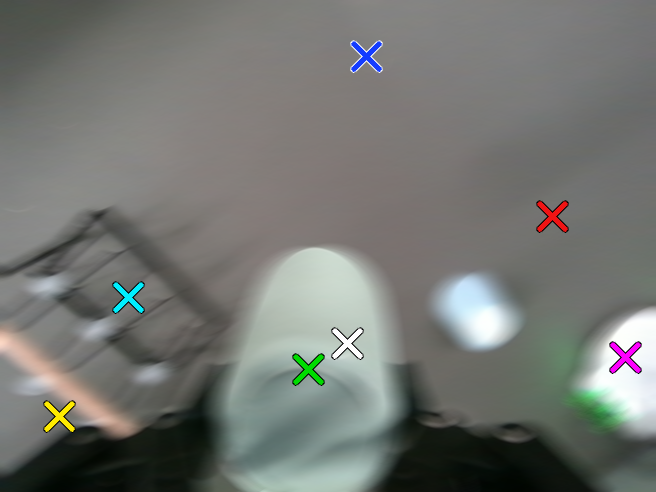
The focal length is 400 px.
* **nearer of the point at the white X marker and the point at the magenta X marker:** The point at the white X marker
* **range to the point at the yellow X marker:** 61.6 centimeters
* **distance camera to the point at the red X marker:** 54.1 centimeters
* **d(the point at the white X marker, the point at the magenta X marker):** 60.1 centimeters
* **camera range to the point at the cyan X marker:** 55.2 centimeters
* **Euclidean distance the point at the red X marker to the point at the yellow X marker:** 79.6 centimeters
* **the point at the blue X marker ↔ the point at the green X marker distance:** 43.9 centimeters
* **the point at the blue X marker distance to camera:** 46.8 centimeters
